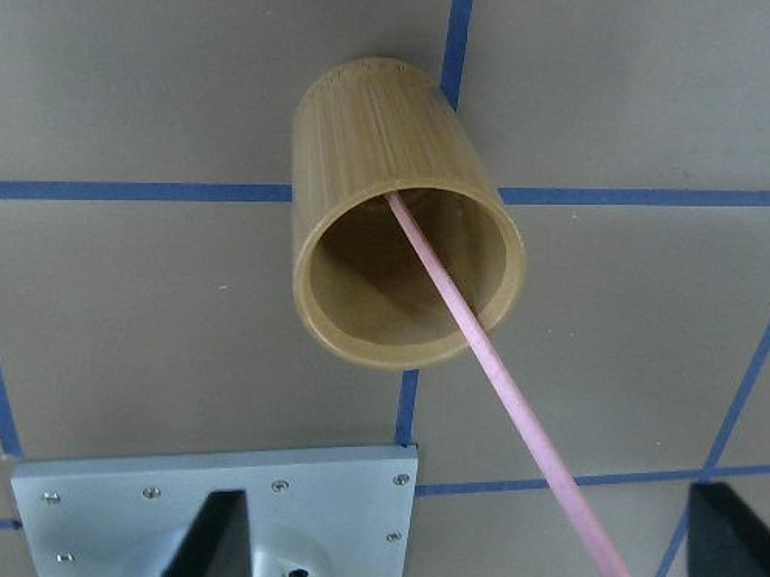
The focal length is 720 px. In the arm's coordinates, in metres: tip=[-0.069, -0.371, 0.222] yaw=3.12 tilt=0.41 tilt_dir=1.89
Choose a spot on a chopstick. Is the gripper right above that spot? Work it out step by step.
Chopstick: pixel (500, 380)
Spot straight below the gripper: (385, 212)
Offset right in the image ≈ 0.031 m
Offset up in the image ≈ -0.033 m
Image right, in the arm's axes = (cos(yaw), sin(yaw)) = (cos(3.12), sin(3.12)) = (-1.000, 0.022)
Image up, in the arm's axes = (-sin(yaw), cos(yaw)) = (-0.022, -1.000)
Move = offset right × image right + offset up × image up = 0.031 × (-1.000, 0.022) + (-0.033) × (-0.022, -1.000) = (-0.030, 0.034) m
Target = tip + move = (-0.069, -0.371) + (-0.030, 0.034) = (-0.099, -0.337) m
Distance to move = √((-0.030)² + 0.034²) = 0.045 m
Lined up (within 0.02 m)? 0.045 ≥ 0.02, so no
